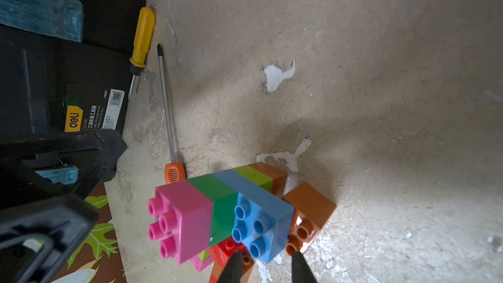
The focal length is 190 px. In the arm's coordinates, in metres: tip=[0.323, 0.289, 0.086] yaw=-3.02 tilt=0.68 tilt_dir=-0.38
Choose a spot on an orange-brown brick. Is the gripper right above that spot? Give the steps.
Orange-brown brick: at (314, 207)
Spot straight below the gripper: (289, 239)
Error right in the image: about 0.005 m
Error up in the image: about 0.010 m
Image right, in the arm's axes = (cos(yaw), sin(yaw)) = (cos(-3.02), sin(-3.02)) = (-0.993, -0.121)
Image up, in the arm's axes = (-sin(yaw), cos(yaw)) = (0.121, -0.993)
Move = error right * image right + error up * image up = 0.005 * (-0.993, -0.121) + 0.010 * (0.121, -0.993) = (-0.004, -0.011) m
Goal = tip + move = (0.323, 0.289) + (-0.004, -0.011) = (0.319, 0.278) m
Length of the move = sqrt((-0.004)^2 + (-0.011)^2) = 0.012 m
Lined up (within 0.02 m)? 0.012 < 0.02, so yes
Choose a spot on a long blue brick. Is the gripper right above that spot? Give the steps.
Long blue brick: at (264, 214)
Spot straight below the gripper: (289, 239)
Error right in the image: about -0.010 m
Error up in the image: about 0.016 m
Image right, in the arm's axes = (cos(yaw), sin(yaw)) = (cos(-3.02), sin(-3.02)) = (-0.993, -0.121)
Image up, in the arm's axes = (-sin(yaw), cos(yaw)) = (0.121, -0.993)
Move = error right * image right + error up * image up = -0.010 * (-0.993, -0.121) + 0.016 * (0.121, -0.993) = (0.012, -0.015) m
Goal = tip + move = (0.323, 0.289) + (0.012, -0.015) = (0.335, 0.274) m
Length of the move = sqrt(0.012^2 + (-0.015)^2) = 0.019 m
Lined up (within 0.02 m)? 0.019 < 0.02, so yes
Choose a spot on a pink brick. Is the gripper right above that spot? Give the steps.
Pink brick: at (180, 205)
Spot straight below the gripper: (289, 239)
Error right in the image: about -0.042 m
Error up in the image: about 0.024 m
Image right, in the arm's axes = (cos(yaw), sin(yaw)) = (cos(-3.02), sin(-3.02)) = (-0.993, -0.121)
Image up, in the arm's axes = (-sin(yaw), cos(yaw)) = (0.121, -0.993)
Move = error right * image right + error up * image up = -0.042 * (-0.993, -0.121) + 0.024 * (0.121, -0.993) = (0.045, -0.019) m
Goal = tip + move = (0.323, 0.289) + (0.045, -0.019) = (0.368, 0.270) m
Length of the move = sqrt(0.045^2 + (-0.019)^2) = 0.049 m
Lined up (within 0.02 m)? 0.049 >= 0.02, so no
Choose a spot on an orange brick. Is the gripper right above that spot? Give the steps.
Orange brick: at (264, 168)
Spot straight below the gripper: (289, 239)
Error right in the image: about -0.046 m
Error up in the image: about 0.029 m
Image right, in the arm's axes = (cos(yaw), sin(yaw)) = (cos(-3.02), sin(-3.02)) = (-0.993, -0.121)
Image up, in the arm's axes = (-sin(yaw), cos(yaw)) = (0.121, -0.993)
Move = error right * image right + error up * image up = -0.046 * (-0.993, -0.121) + 0.029 * (0.121, -0.993) = (0.049, -0.023) m
Goal = tip + move = (0.323, 0.289) + (0.049, -0.023) = (0.372, 0.266) m
Length of the move = sqrt(0.049^2 + (-0.023)^2) = 0.054 m
Lined up (within 0.02 m)? 0.054 >= 0.02, so no
